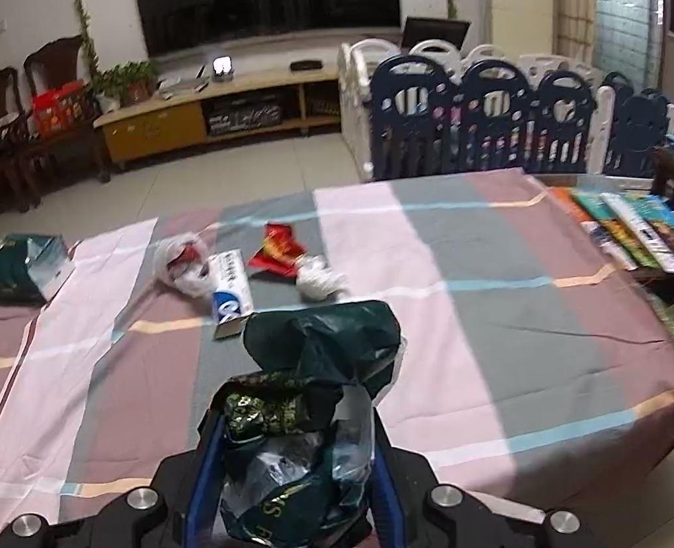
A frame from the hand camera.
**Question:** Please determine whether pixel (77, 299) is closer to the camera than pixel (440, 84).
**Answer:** Yep.

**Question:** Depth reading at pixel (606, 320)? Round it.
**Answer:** About 41 cm.

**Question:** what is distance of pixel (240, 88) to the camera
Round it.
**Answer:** About 214 cm.

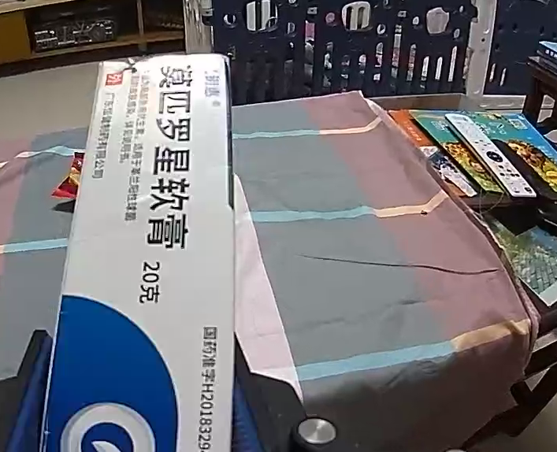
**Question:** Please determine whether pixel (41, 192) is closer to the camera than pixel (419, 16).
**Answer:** Yep.

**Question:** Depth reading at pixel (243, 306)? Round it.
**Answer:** About 45 cm.

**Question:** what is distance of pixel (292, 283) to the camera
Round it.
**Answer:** About 48 cm.

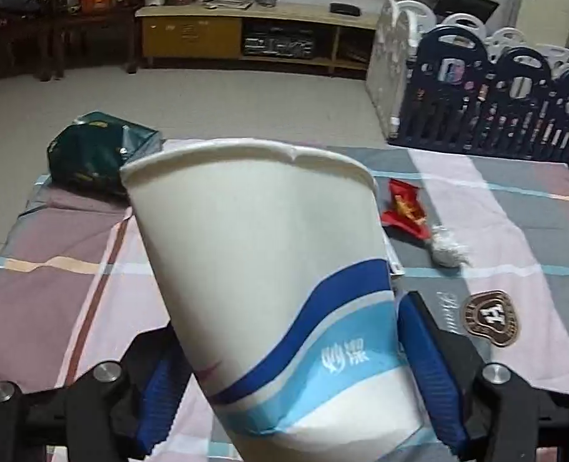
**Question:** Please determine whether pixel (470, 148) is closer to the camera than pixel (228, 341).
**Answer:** Nope.

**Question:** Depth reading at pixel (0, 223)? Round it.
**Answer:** About 111 cm.

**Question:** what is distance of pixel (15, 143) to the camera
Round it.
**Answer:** About 149 cm.

